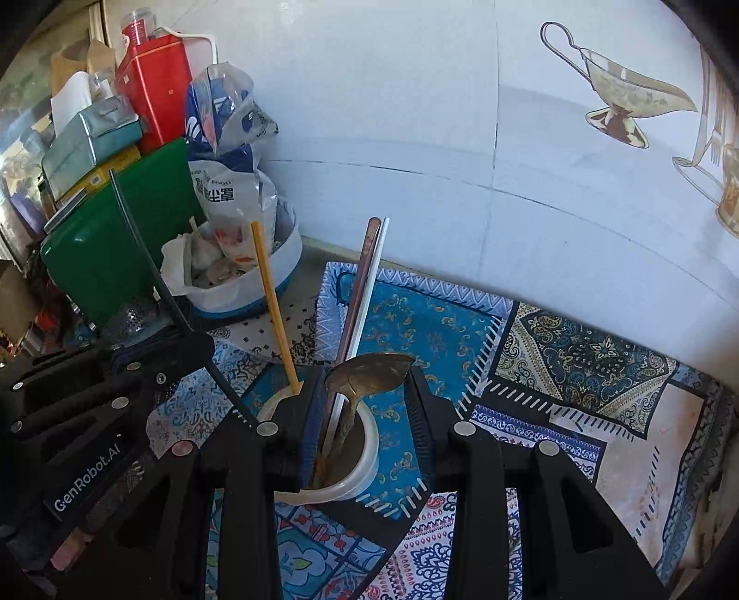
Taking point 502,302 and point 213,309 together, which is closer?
point 502,302

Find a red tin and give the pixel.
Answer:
[157,93]

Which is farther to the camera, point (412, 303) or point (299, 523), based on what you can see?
point (412, 303)

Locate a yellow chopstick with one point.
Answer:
[273, 300]

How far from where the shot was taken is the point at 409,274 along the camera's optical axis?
31.9 centimetres

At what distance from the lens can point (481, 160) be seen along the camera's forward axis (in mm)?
203

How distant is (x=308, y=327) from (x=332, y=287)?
0.193 feet

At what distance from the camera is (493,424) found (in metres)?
0.25

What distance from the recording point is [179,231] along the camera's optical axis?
36.6 cm

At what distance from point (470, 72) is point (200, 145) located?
237 millimetres

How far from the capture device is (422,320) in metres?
0.34

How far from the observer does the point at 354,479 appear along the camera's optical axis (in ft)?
0.52

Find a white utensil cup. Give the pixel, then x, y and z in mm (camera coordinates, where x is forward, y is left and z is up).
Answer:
(365, 466), at (162, -3, -104)

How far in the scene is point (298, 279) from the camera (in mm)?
406

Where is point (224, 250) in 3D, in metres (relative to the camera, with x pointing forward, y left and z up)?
(0.305, 0.162, 0.064)

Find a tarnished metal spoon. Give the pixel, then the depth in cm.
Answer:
(370,374), 11.3 cm

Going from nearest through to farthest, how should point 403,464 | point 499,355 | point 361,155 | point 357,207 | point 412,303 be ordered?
point 403,464
point 361,155
point 499,355
point 357,207
point 412,303

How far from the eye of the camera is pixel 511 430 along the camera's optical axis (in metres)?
0.24

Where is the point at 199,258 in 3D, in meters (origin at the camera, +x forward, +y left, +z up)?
(0.354, 0.229, 0.066)

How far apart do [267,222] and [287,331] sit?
13.6cm

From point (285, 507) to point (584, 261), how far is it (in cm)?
36.5
